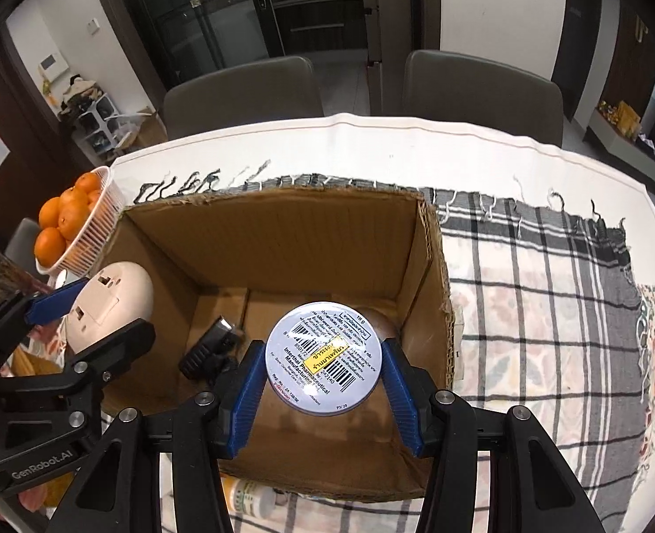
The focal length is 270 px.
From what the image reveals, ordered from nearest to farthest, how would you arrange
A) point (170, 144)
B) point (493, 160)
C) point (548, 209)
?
point (548, 209)
point (493, 160)
point (170, 144)

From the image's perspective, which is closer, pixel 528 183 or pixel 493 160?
pixel 528 183

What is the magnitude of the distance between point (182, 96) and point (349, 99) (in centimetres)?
168.6

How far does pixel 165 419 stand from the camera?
0.07 metres

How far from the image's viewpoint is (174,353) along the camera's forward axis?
0.24m

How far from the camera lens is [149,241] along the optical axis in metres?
0.21

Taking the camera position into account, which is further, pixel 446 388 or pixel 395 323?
pixel 395 323

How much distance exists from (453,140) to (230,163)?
0.37 m

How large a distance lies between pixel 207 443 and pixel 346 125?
1.556 ft

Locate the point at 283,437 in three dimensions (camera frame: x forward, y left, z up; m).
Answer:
(0.196, 0.037, -0.144)

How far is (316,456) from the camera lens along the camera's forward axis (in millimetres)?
136

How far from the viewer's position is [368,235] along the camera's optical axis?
0.577ft

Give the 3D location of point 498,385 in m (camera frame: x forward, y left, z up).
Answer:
(0.209, -0.167, -0.114)

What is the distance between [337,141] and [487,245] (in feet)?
0.90

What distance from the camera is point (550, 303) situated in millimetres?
235

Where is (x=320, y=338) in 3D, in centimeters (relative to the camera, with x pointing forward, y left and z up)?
(11.0, 0.3, -3.0)

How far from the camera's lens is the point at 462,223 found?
0.30 meters

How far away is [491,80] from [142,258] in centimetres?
62.2

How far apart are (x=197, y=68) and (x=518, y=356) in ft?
5.79

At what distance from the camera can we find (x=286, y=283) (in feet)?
0.83

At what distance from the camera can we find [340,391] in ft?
0.32

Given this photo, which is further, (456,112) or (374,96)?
(374,96)

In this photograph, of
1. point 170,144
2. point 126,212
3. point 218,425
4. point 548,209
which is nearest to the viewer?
point 218,425
